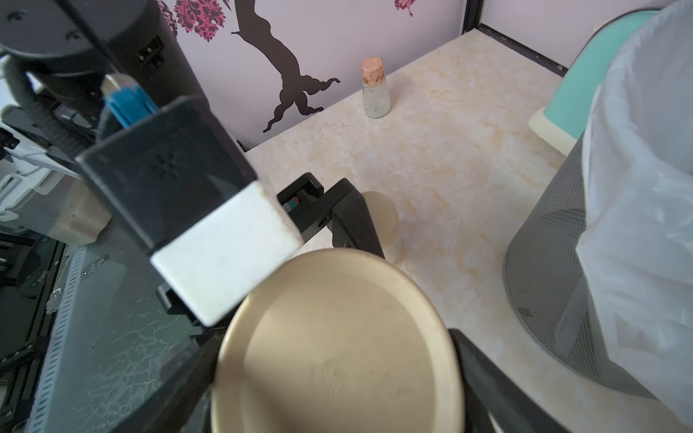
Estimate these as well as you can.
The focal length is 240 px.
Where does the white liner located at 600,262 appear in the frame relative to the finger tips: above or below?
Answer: Above.
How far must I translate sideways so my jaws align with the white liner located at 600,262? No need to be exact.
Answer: 6in right.
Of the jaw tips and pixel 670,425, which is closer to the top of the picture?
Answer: The jaw tips.
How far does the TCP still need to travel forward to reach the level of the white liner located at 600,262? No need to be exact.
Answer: 2in.
